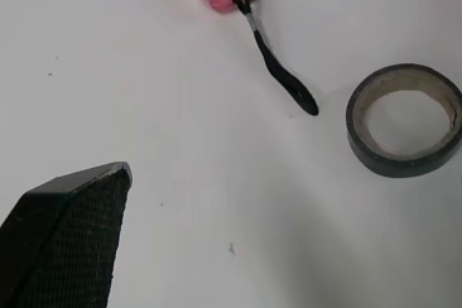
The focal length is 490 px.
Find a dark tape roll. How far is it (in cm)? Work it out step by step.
Position in the image: (405, 77)
Opposite edges: (356, 89), (453, 153)
Size in pixels = √((453 - 356)² + (153 - 89)²) = 116 px
True size ≈ 4.1 cm
Distance from the camera = focal length × true size / size in pixels = 490 × 4.1 / 116 = 17.3 cm
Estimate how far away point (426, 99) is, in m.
0.182
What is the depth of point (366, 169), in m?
0.173
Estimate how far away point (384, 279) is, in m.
0.153
